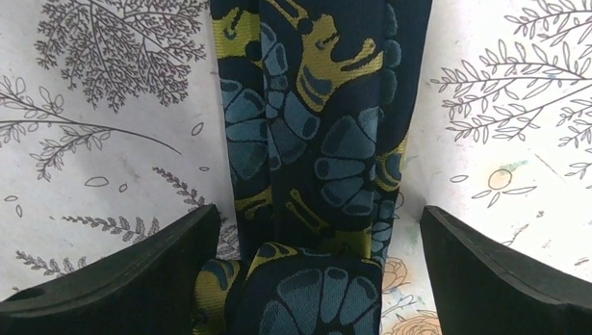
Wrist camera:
Pick the farther one: the point at x=584, y=32 or the point at x=569, y=219.
A) the point at x=584, y=32
B) the point at x=569, y=219
B
please estimate depth for the point at x=193, y=22
A) 257 millimetres
B) 60 millimetres
C) 124 millimetres
C
The point at x=476, y=8 — depth?
A) 241 millimetres
B) 116 millimetres
B
Estimate how far from the lens the point at x=560, y=17 is.
A) 12 millimetres
B) 115 millimetres
C) 26 millimetres
D) 54 millimetres
B
what's the real distance the point at x=261, y=90 to the point at x=476, y=8
A) 150 millimetres
B) 328 millimetres
C) 68 millimetres
D) 31 millimetres
C
What's the z-distance of the point at x=315, y=99 from the camera?
A) 73 millimetres
B) 331 millimetres
C) 121 millimetres
D) 200 millimetres
C
If I'm looking through this camera, how far away is the point at x=261, y=90?
A) 246 millimetres
B) 128 millimetres
C) 66 millimetres
B
